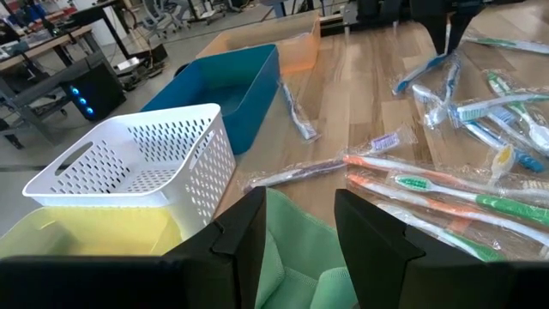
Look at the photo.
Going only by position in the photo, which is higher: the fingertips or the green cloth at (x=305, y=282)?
the fingertips

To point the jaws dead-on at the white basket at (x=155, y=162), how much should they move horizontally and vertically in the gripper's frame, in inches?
left by 7.6 in, down by 3.7 in

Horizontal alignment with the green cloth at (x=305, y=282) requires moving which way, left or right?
right

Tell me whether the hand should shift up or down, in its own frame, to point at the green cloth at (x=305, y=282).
down

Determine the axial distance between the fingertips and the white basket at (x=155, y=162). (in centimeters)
approximately 29.0 cm

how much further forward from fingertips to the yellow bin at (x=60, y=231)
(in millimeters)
approximately 154 mm

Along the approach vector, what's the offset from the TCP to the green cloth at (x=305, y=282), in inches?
approximately 3.0 in

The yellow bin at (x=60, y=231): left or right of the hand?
left

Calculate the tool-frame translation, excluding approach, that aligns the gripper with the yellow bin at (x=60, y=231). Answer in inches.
left by 9.6 in, down by 4.8 in

